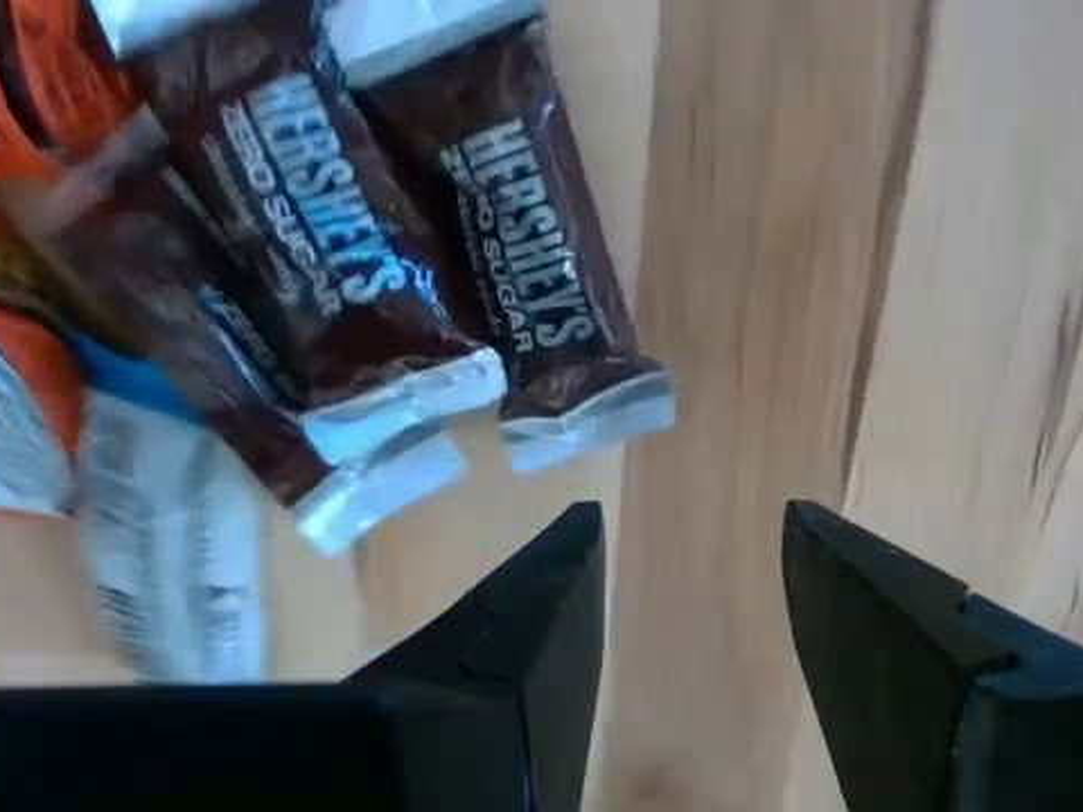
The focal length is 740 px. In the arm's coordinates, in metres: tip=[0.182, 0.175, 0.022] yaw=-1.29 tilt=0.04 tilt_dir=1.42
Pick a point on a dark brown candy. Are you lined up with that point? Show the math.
Dark brown candy: pixel (468, 111)
Going straight down, the gripper lands at: (698, 447)
Gap right in the picture ~ -0.036 m
Gap up in the picture ~ 0.059 m
Picture right, in the arm's axes = (cos(yaw), sin(yaw)) = (cos(-1.29), sin(-1.29)) = (0.277, -0.961)
Picture up, in the arm's axes = (-sin(yaw), cos(yaw)) = (0.961, 0.277)
Move = gap right * picture right + gap up * picture up = -0.036 * (0.277, -0.961) + 0.059 * (0.961, 0.277) = (0.047, 0.051) m
Goal = tip + move = (0.182, 0.175) + (0.047, 0.051) = (0.229, 0.226) m
Length of the move = sqrt(0.047**2 + 0.051**2) = 0.069 m
Lined up (within 0.02 m)? 0.069 >= 0.02, so no
